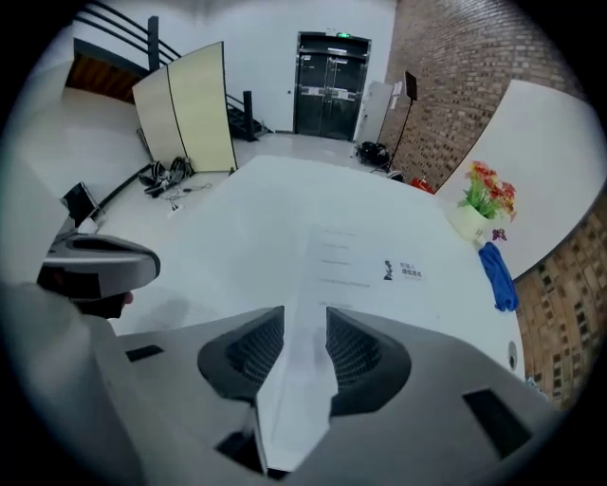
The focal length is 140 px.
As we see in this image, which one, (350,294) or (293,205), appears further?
(293,205)

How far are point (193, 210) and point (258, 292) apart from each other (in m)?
0.22

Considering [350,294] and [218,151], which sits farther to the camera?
[218,151]

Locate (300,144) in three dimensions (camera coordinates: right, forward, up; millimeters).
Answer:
(-95, 3291, 2440)

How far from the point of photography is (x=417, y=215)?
283 mm

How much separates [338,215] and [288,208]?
0.09m

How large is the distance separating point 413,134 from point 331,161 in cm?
154.3

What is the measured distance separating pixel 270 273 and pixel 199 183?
2341 mm

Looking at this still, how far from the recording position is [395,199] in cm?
31.6

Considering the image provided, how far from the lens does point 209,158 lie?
179.3cm

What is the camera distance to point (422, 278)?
0.579 ft

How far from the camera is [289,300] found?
0.15 metres

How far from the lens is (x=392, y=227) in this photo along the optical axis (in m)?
0.24

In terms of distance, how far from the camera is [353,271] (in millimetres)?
178

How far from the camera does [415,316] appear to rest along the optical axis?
0.14 metres

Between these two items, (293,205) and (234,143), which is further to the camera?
(234,143)

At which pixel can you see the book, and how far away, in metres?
(375,262), 0.190 metres

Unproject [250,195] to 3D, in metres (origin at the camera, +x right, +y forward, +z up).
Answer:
(-0.109, 0.276, 0.091)
